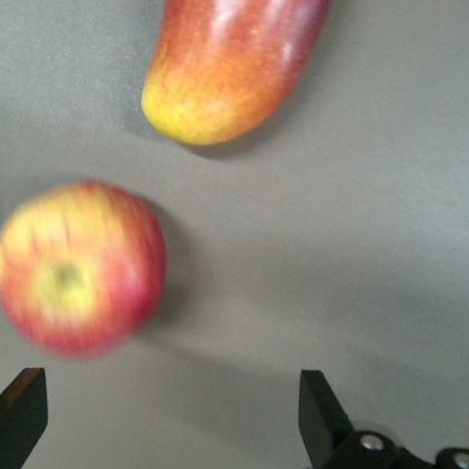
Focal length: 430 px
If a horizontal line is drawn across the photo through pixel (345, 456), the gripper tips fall above it.
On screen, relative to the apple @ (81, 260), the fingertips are lower.
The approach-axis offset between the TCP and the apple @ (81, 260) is 0.6 cm.
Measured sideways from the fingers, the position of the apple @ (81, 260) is 3.5 cm to the left.
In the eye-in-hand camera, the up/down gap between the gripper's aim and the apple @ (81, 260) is 5.1 cm up.
